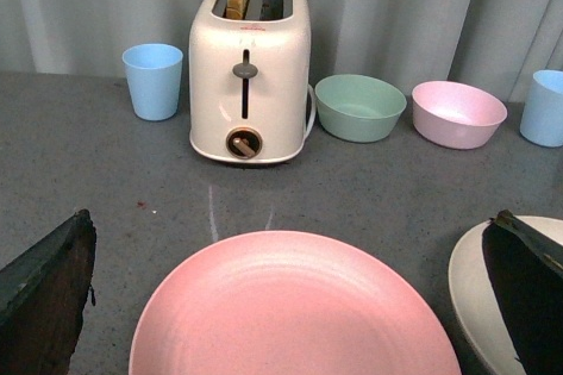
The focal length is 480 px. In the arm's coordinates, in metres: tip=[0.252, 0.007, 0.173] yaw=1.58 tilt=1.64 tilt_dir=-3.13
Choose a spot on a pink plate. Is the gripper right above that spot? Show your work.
Pink plate: at (294, 337)
Where the gripper would land: below the picture
Gap right in the picture ≈ 0.036 m
Gap up in the picture ≈ 0.178 m
Picture right, in the arm's axes = (cos(yaw), sin(yaw)) = (cos(1.58), sin(1.58)) = (-0.009, 1.000)
Picture up, in the arm's axes = (-sin(yaw), cos(yaw)) = (-1.000, -0.009)
Move = gap right · picture right + gap up · picture up = 0.036 · (-0.009, 1.000) + 0.178 · (-1.000, -0.009) = (-0.178, 0.034) m
New position = tip + move = (0.252, 0.007) + (-0.178, 0.034) = (0.074, 0.041) m
Distance to move = √((-0.178)² + 0.034²) = 0.181 m
Lined up (within 0.02 m)? 0.181 ≥ 0.02, so no
